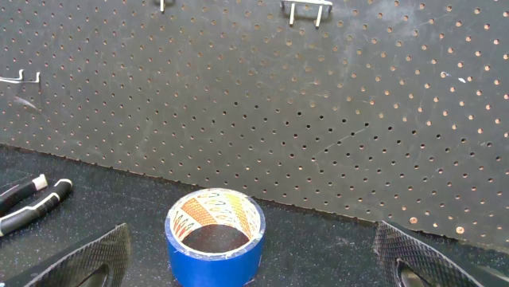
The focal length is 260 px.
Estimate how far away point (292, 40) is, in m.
0.295
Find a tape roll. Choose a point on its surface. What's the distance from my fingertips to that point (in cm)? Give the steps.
Where the fingertips would meet: pixel (253, 226), depth ≈ 9.9 cm
Tape roll: pixel (211, 206), depth ≈ 28.0 cm
Ahead = object depth - fingertip depth = 28.0 - 9.9 = 18.1 cm
Right of the fingertips ≈ -4.5 cm
Down from the fingertips ≈ 3.5 cm
Straight-line distance = √(ahead² + right² + down²) = √(18.1² + (-4.5)² + 3.5²) = 19.0 cm
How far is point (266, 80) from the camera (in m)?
0.309
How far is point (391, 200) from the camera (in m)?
0.312
